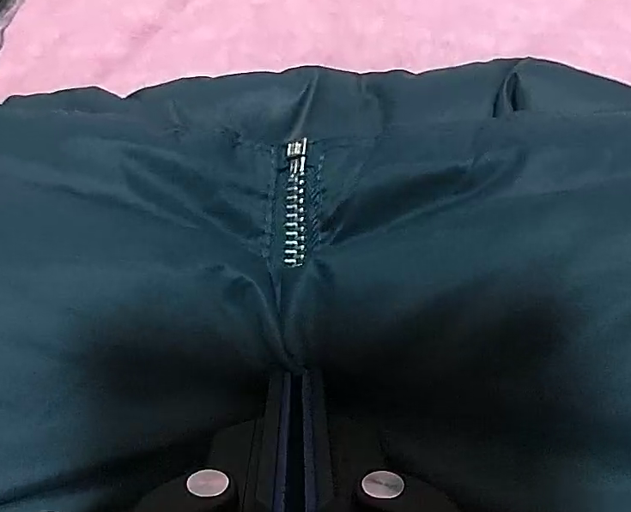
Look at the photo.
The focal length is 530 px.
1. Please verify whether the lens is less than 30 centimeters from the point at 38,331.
Yep.
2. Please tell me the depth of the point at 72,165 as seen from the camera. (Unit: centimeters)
The camera is 13.0 centimeters from the point at 72,165.
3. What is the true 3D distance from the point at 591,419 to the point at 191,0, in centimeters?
Estimated: 21.6 centimeters.
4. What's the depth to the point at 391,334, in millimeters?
Somewhere near 117 millimeters.
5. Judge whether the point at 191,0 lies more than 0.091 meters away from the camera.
Yep.
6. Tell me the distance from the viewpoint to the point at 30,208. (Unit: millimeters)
That's 126 millimeters.
